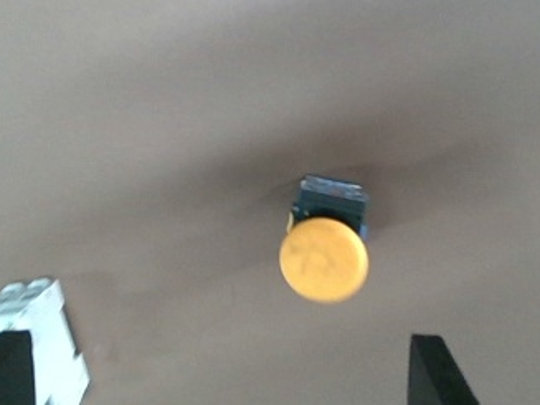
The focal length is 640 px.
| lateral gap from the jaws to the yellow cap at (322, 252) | right 3.5 cm |
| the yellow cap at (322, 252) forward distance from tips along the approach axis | 11.9 cm |
